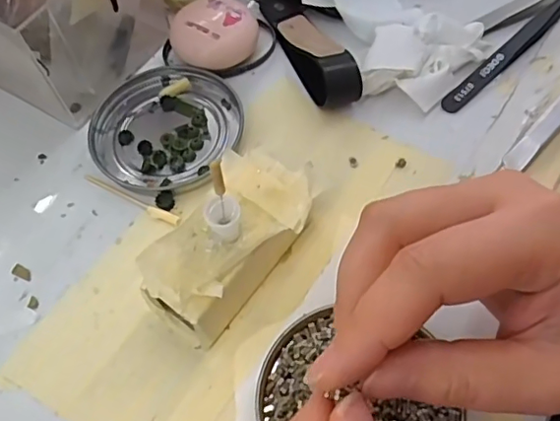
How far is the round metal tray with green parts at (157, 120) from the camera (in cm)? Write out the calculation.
Edges: (87, 131), (243, 130)
Physical size ≈ 8.3 cm
Apparent size = √((243 − 87)² + (131 − 130)²) = 156 px
Focal length ≈ 560 px
Distance = focal length × physical size / apparent size = 560 × 8.3 / 156 = 29.8 cm
